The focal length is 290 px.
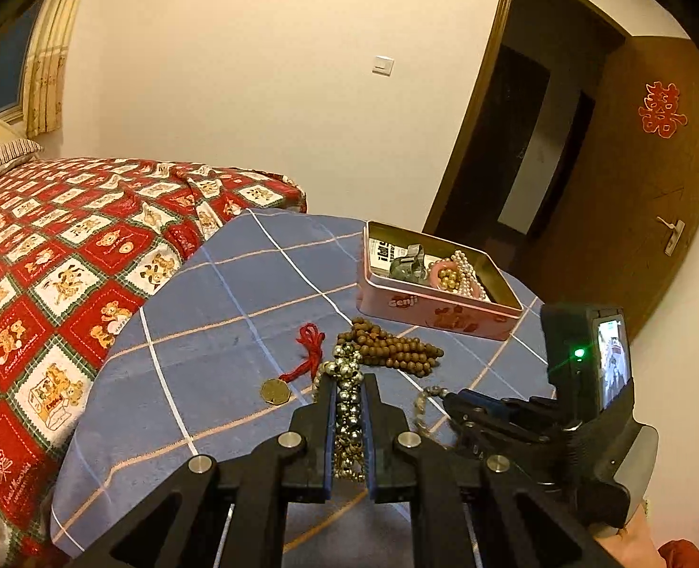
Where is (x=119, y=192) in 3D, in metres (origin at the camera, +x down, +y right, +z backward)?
(-0.187, -0.438, -0.411)

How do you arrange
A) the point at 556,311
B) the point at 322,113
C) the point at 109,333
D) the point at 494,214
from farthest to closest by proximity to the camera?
1. the point at 494,214
2. the point at 322,113
3. the point at 109,333
4. the point at 556,311

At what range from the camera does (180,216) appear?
37.2cm

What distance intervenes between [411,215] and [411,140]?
400 mm

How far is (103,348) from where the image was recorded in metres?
0.19

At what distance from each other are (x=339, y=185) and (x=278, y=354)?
136.4 cm

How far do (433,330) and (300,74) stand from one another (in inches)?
56.39

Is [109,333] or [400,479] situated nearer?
[400,479]

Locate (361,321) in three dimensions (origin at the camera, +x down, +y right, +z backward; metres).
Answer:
(0.036, 0.012, -0.275)

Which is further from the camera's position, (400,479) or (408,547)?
(408,547)

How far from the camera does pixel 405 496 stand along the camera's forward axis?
59 millimetres

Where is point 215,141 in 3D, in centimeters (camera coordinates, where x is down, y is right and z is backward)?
(-82.3, -74.8, -139.3)

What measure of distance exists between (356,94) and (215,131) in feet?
2.61

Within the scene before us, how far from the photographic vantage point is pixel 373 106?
4.006 feet

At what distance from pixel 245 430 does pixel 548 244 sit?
1930mm

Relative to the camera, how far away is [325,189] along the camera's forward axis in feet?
4.89

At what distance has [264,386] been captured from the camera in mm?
203

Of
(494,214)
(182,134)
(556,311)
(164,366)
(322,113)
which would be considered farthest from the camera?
(494,214)

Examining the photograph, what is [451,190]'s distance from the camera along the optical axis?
4.578 ft

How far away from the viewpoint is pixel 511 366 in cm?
28.9

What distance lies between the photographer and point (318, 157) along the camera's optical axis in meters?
1.40

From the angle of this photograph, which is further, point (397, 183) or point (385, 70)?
point (397, 183)

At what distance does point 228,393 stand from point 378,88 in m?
1.43
